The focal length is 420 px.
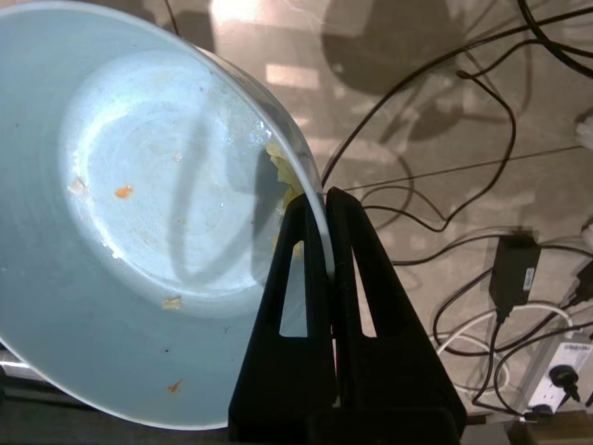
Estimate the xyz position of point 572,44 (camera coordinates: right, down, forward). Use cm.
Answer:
(31.8, -20.5, 48.6)

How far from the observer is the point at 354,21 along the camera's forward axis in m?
0.481

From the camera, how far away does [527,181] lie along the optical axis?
58.1 cm

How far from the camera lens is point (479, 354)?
733mm

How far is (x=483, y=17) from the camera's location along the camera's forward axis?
0.474 m

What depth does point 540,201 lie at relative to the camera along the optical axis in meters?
0.595

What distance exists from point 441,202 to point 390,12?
0.262m

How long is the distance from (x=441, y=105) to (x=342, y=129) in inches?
4.94

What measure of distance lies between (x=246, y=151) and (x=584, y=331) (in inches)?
30.19

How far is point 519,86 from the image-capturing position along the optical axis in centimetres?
51.2

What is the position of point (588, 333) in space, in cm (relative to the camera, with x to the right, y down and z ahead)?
(48.6, 18.6, 70.7)

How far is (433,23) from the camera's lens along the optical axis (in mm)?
479

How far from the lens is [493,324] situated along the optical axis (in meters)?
0.700

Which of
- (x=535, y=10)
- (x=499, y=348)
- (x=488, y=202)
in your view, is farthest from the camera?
(x=499, y=348)

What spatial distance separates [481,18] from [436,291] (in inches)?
15.56

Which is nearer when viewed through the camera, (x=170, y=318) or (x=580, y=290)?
(x=170, y=318)

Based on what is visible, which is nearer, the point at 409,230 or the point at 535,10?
the point at 535,10

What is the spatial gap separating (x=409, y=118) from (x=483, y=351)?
0.441 metres

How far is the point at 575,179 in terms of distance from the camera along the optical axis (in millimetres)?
578

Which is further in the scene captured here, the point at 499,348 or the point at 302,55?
the point at 499,348

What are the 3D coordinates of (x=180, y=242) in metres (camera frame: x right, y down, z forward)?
(-0.050, 0.009, 0.180)

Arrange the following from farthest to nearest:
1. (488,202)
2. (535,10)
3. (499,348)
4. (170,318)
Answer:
(499,348) > (488,202) > (535,10) > (170,318)

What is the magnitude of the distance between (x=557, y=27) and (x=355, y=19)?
0.746 feet
